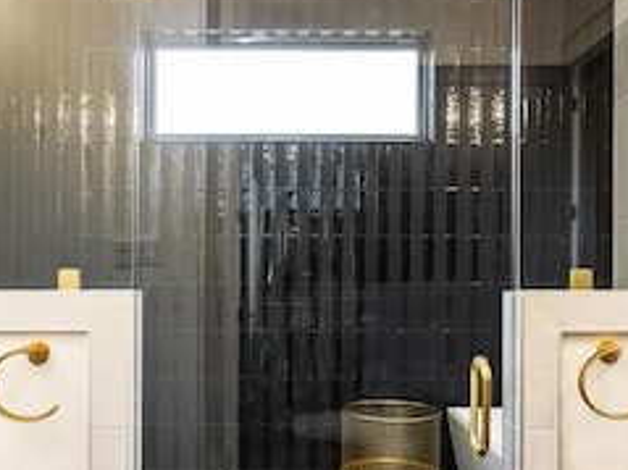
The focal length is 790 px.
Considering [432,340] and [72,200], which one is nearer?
[72,200]

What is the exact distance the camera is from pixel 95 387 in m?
1.61

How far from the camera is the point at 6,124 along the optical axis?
1.75 metres

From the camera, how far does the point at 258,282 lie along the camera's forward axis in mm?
2039

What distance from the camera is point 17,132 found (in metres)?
1.74

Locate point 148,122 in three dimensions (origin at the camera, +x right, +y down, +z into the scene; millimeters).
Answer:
(-378, -255, 1826)

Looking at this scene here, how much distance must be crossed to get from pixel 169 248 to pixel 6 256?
1.17ft

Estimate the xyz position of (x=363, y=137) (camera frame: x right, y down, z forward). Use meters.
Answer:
(0.13, -0.25, 2.04)

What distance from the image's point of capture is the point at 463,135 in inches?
79.1

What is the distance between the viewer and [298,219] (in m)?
2.03

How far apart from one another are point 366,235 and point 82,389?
83 centimetres

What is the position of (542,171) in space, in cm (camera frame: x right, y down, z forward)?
(55, -15, 190)

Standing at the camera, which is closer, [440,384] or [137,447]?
[137,447]

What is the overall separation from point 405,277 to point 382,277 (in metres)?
0.06

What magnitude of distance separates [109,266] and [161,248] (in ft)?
0.51

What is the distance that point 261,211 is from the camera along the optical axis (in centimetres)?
200

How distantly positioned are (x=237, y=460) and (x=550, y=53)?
1279 mm

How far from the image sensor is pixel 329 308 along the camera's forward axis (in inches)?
82.1

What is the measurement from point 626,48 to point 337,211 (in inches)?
32.8

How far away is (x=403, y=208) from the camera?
2065 mm

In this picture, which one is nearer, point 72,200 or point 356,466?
point 72,200
